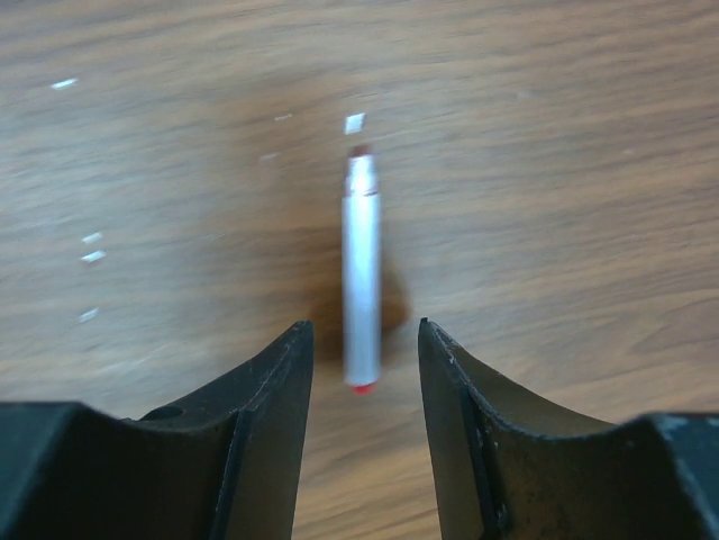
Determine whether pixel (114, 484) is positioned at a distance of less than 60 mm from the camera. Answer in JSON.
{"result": true}
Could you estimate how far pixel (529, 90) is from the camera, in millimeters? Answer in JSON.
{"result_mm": 149}
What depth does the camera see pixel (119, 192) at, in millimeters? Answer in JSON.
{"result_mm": 137}
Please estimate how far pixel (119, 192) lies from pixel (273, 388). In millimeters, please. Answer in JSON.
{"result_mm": 90}
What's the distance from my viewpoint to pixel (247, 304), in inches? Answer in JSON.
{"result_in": 6.0}
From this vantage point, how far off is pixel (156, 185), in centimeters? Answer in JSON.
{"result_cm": 13.8}
